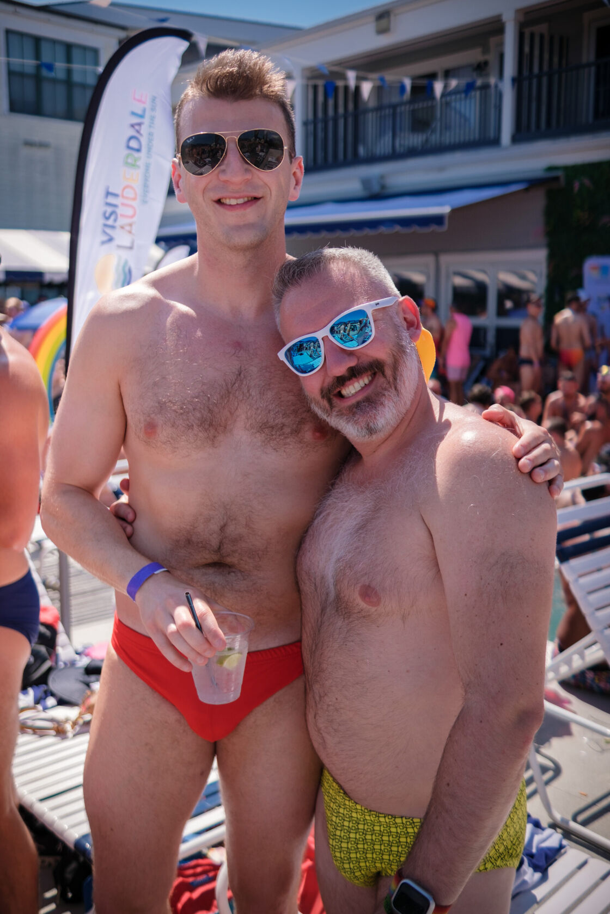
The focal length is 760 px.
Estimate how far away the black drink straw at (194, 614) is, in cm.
156.2
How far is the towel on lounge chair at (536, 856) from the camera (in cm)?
254.9
